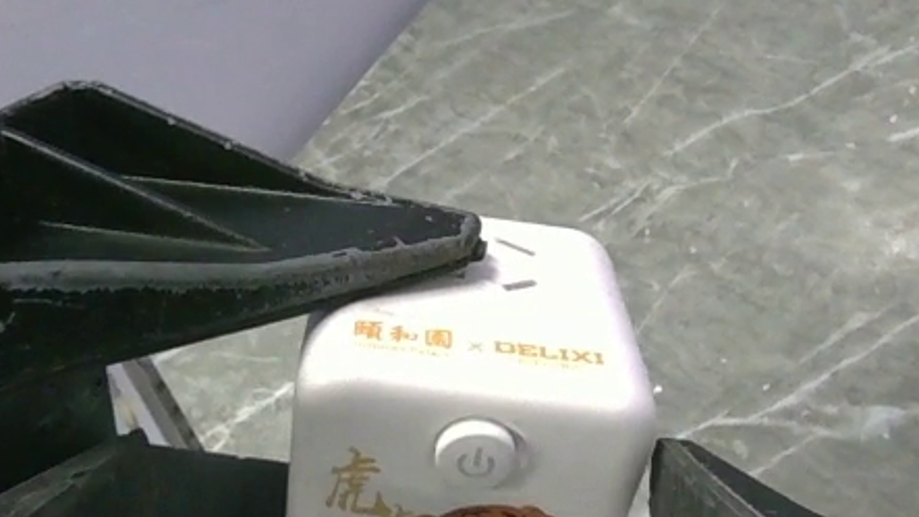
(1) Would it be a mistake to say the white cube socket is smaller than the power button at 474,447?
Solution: yes
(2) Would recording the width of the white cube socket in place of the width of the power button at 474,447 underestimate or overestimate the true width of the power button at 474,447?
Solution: overestimate
